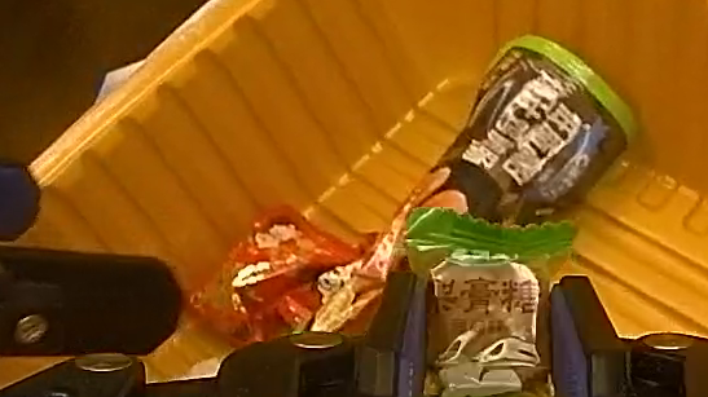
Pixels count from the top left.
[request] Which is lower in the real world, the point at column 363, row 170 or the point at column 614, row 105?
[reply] The point at column 363, row 170
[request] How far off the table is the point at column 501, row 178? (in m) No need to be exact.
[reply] 0.03 m
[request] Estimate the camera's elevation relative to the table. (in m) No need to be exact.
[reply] 0.23 m
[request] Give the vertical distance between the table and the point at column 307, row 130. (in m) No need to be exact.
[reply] 0.02 m
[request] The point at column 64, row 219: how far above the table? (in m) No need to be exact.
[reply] 0.05 m
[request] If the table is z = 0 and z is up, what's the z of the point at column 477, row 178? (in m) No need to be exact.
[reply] 0.03 m
